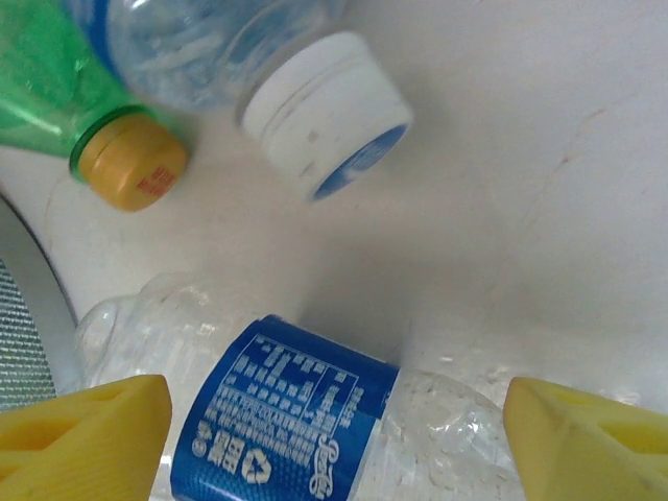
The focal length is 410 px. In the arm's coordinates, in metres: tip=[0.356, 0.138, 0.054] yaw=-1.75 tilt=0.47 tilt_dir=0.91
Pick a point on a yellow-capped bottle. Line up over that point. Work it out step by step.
Yellow-capped bottle: at (63, 73)
Going straight down, the gripper lands at: (344, 388)
Offset right in the image ~ -0.091 m
Offset up in the image ~ 0.076 m
Image right, in the arm's axes = (cos(yaw), sin(yaw)) = (cos(-1.75), sin(-1.75)) = (-0.178, -0.984)
Image up, in the arm's axes = (-sin(yaw), cos(yaw)) = (0.984, -0.178)
Move = offset right * image right + offset up * image up = -0.091 * (-0.178, -0.984) + 0.076 * (0.984, -0.178) = (0.091, 0.076) m
Goal = tip + move = (0.356, 0.138) + (0.091, 0.076) = (0.447, 0.214) m
Length of the move = sqrt(0.091**2 + 0.076**2) = 0.119 m
Lined up already (within 0.02 m)? 0.119 >= 0.02, so no
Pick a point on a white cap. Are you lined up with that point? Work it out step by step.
White cap: at (324, 110)
Going straight down, the gripper lands at: (344, 388)
Offset right in the image ~ -0.002 m
Offset up in the image ~ 0.063 m
Image right, in the arm's axes = (cos(yaw), sin(yaw)) = (cos(-1.75), sin(-1.75)) = (-0.178, -0.984)
Image up, in the arm's axes = (-sin(yaw), cos(yaw)) = (0.984, -0.178)
Move = offset right * image right + offset up * image up = -0.002 * (-0.178, -0.984) + 0.063 * (0.984, -0.178) = (0.062, -0.009) m
Goal = tip + move = (0.356, 0.138) + (0.062, -0.009) = (0.418, 0.129) m
Length of the move = sqrt(0.062**2 + (-0.009)**2) = 0.063 m
Lined up (within 0.02 m)? 0.063 >= 0.02, so no
